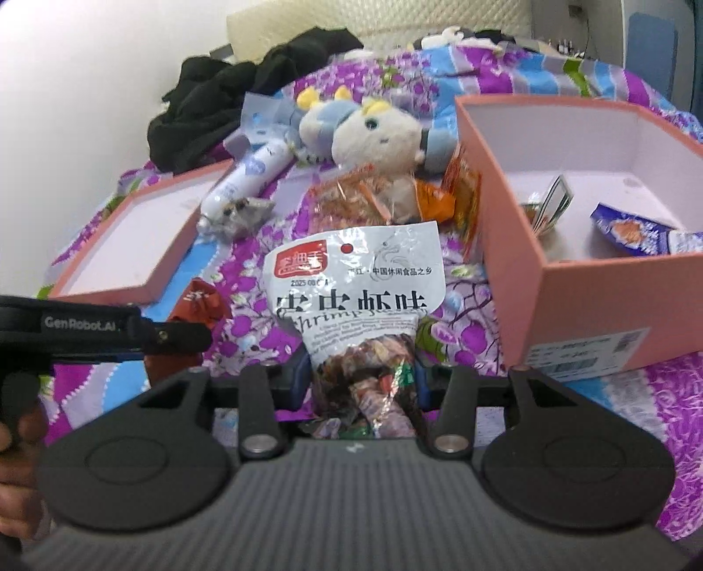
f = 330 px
Input: What's the range from the camera to pixel (130,182)? Use a full sentence.
Output: Seen from the camera, pixel (130,182) lies at a depth of 75 centimetres.
Input: The pink box at (567,281) is less than 7 centimetres from camera, true? Answer yes or no.
Output: no
Input: Guess how far the shrimp bag at (358,299) is from the lens. Use a full sentence.
Output: The picture puts the shrimp bag at (358,299) at a depth of 16 centimetres.
Input: What depth does the camera see pixel (458,412) at? Use a full sentence.
Output: Measured from the camera, pixel (458,412) is 7 centimetres away.
Input: How far from the camera would you say pixel (263,166) is? Use a full sentence.
Output: The picture puts pixel (263,166) at a depth of 51 centimetres.
Input: What's the distance to pixel (390,402) from the camera position? Use a full sentence.
Output: Pixel (390,402) appears at a camera distance of 10 centimetres.
Input: Depth of pixel (132,222) from the viewer? Use a full sentence.
Output: From the lens, pixel (132,222) is about 58 centimetres away.
Input: distance from camera to pixel (262,71)? Use a full sentence.
Output: In this image, the depth of pixel (262,71) is roughly 73 centimetres.
